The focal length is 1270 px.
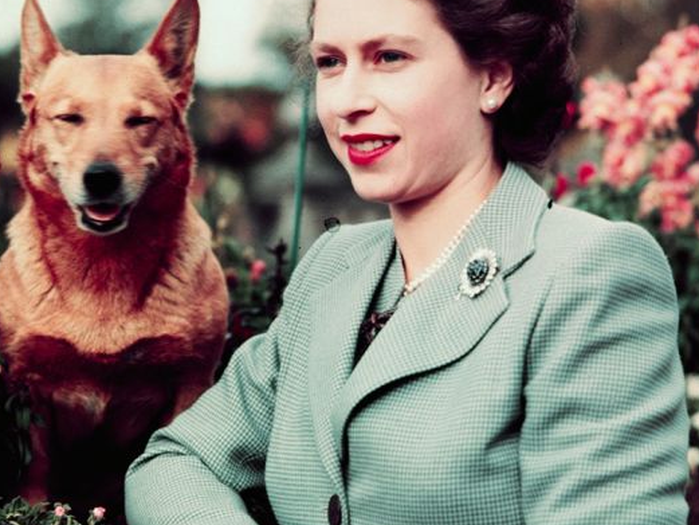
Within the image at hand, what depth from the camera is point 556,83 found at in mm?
2570

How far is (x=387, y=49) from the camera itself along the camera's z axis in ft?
7.82

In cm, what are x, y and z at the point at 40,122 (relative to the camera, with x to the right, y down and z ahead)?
(-69, -31, 283)

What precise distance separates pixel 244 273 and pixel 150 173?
182 cm

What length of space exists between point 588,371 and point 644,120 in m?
3.63

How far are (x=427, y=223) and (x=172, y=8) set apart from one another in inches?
33.5

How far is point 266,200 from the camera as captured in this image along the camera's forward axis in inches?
1415

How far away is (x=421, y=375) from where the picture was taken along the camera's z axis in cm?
232

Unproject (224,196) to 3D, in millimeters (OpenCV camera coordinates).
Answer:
(-561, -295, 5698)

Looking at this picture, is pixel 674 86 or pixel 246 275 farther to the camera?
pixel 674 86

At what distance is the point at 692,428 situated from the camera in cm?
505

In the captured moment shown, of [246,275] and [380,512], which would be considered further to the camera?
[246,275]

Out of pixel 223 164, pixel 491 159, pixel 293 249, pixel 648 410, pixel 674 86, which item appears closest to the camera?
pixel 648 410

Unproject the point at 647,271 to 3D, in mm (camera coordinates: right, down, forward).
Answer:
(526, 17, 2272)

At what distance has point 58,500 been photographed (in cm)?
314

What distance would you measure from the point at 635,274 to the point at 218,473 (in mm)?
995

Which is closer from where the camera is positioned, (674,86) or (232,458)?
(232,458)

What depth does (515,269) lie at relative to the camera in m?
2.35

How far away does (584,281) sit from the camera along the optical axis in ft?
7.29

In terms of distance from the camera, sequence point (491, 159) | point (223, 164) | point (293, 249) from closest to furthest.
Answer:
point (491, 159), point (293, 249), point (223, 164)

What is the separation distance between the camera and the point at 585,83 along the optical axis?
583 cm

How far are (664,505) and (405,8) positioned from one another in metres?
1.00

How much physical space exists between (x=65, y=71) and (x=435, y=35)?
0.92 metres
